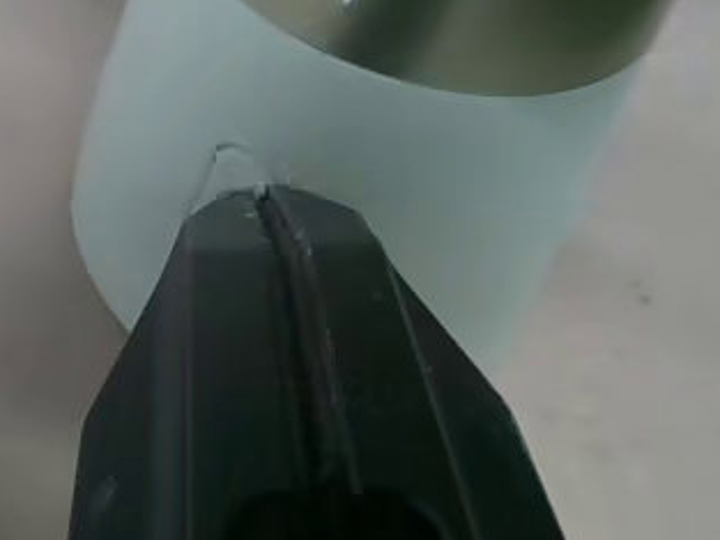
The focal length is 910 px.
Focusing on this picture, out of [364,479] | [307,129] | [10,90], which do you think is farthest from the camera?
[10,90]

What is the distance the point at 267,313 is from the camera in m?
0.071

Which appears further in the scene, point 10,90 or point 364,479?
point 10,90

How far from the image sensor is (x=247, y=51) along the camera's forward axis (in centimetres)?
10.0

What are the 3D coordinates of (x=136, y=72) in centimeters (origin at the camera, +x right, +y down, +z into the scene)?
(-2.9, -2.6, 11.5)

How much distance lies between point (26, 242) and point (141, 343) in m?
0.079

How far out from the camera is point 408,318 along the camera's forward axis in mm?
75

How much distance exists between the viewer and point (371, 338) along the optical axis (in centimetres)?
6.9

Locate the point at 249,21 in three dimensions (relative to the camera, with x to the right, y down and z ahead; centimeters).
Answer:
(-1.2, -2.8, 9.8)

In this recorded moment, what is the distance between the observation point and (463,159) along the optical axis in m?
0.103

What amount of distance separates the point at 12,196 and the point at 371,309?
0.299 ft

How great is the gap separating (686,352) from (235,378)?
12.4 centimetres

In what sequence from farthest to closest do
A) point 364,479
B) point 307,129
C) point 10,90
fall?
1. point 10,90
2. point 307,129
3. point 364,479

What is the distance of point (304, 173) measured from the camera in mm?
104

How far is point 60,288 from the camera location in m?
0.137

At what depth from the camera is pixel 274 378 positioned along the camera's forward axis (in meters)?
0.065

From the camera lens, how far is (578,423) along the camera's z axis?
0.154m

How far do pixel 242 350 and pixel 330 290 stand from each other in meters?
0.011

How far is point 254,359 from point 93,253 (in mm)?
79

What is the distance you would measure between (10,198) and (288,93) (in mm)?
65

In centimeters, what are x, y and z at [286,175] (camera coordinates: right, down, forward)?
(-0.9, -1.1, 10.5)
